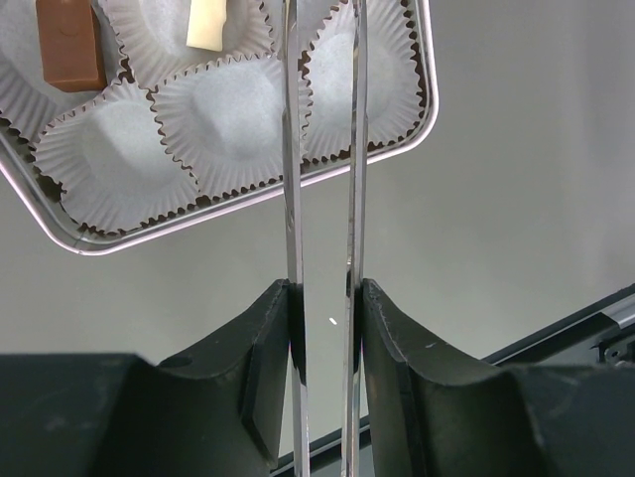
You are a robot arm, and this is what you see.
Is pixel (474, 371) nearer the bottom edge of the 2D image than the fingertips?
Yes.
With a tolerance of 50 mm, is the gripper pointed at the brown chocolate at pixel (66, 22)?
No.
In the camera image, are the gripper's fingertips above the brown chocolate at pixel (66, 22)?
No.
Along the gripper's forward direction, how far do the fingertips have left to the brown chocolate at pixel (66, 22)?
84 mm.
